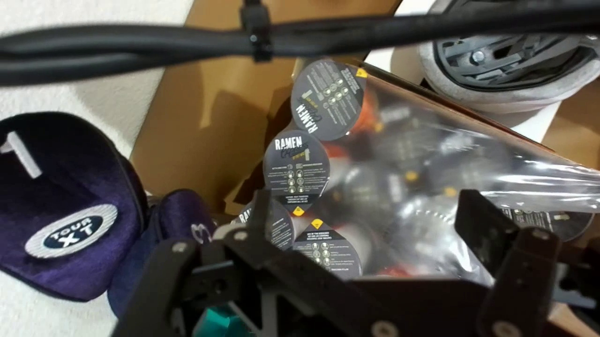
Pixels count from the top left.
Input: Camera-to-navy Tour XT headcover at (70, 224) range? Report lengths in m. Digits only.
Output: 0.269
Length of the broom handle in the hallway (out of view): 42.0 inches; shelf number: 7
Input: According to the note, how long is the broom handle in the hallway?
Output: 42.0 inches
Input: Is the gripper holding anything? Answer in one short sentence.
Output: The gripper doesn't appear to be holding anything.
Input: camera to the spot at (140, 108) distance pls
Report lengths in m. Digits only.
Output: 0.522
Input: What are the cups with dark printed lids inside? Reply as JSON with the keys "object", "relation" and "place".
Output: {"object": "cups with dark printed lids", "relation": "in", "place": "cardboard box"}
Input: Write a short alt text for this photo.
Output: Robot gripper above a box of packaged cups
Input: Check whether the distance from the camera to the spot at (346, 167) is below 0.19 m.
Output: No.
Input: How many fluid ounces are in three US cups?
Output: 24 fluid ounces
